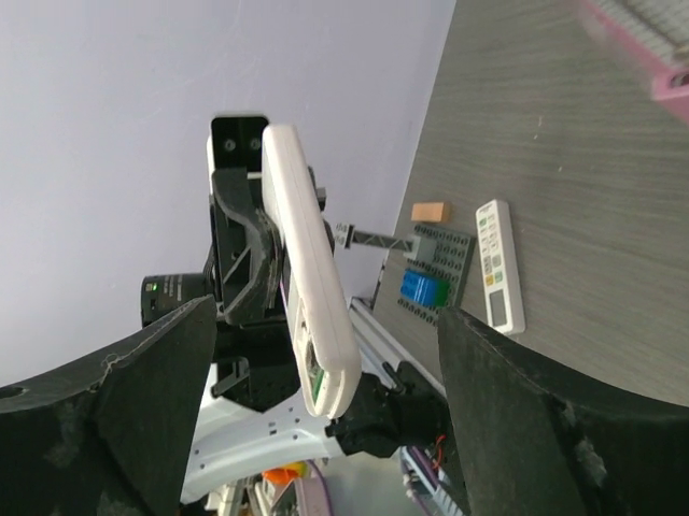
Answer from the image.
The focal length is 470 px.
Q: Left or right: which way must the jaws travel to line up with the remote at column 494, row 226?
A: right
Q: Tell me how much farther the gripper must advance to line up with the remote at column 494, row 226. Use millimeters.
A: ~272 millimeters
